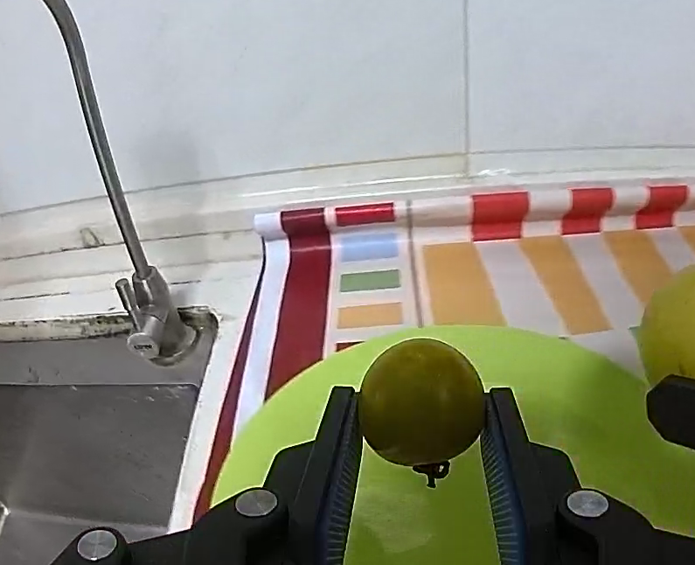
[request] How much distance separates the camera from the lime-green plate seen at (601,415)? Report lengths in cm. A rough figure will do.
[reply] Approximately 23 cm.
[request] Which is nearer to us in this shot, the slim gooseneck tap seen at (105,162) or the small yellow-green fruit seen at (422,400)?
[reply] The small yellow-green fruit.
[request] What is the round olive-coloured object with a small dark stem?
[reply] It looks like a small round fruit, possibly a citrus fruit.
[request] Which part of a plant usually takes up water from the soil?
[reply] The roots usually take up water from the soil.
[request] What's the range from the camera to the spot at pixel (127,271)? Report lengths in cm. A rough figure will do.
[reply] Approximately 42 cm.
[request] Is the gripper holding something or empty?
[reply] Holding something
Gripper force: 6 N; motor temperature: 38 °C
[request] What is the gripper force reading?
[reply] The gripper force reading is 6 N.
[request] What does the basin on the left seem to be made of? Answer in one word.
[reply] Metal
